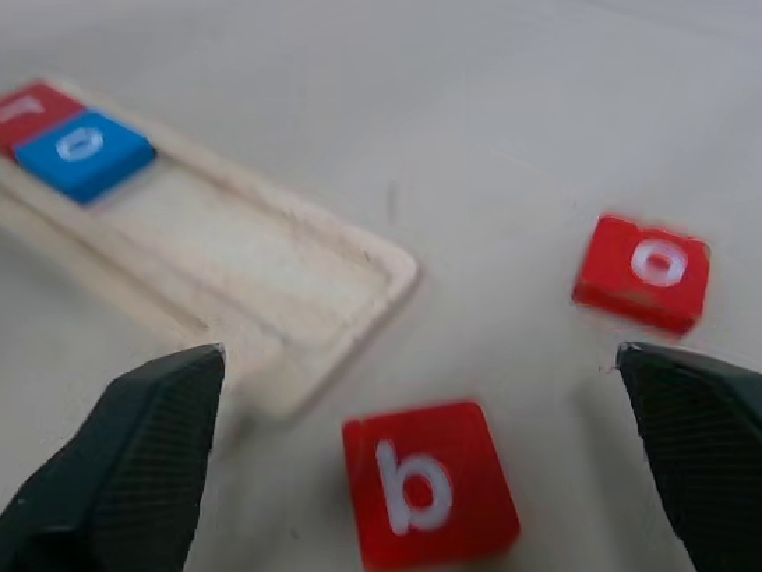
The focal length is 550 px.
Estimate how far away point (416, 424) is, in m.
0.11
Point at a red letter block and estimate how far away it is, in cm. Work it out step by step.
Position in the image: (429, 490)
Edges: (417, 409), (444, 563)
Size in pixels = sqrt((444 - 417)**2 + (563 - 409)**2) = 156 px
Real size ~ 3.0 cm
Depth = focal length * real size / size in pixels = 550 * 3.0 / 156 = 10.6 cm
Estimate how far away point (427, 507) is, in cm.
10.1
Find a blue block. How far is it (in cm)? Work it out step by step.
Position in the image: (83, 158)
Edges: (44, 181), (125, 126)
Size in pixels = sqrt((125 - 44)**2 + (181 - 126)**2) = 98 px
Real size ~ 3.2 cm
Depth = focal length * real size / size in pixels = 550 * 3.2 / 98 = 18.0 cm
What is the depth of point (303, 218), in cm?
16.2
